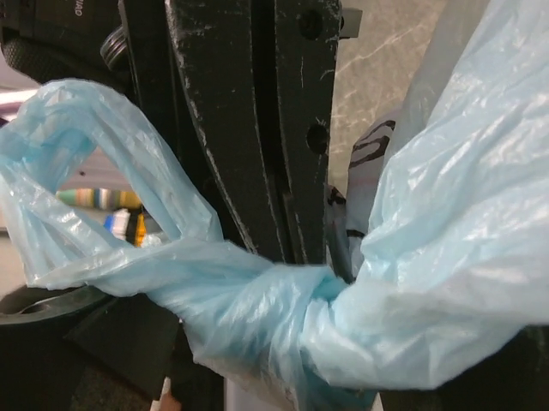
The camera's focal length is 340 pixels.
**Question:** Is the plastic bag at <262, 331> less than 170 mm away from the gripper tips or not?
**Answer:** yes

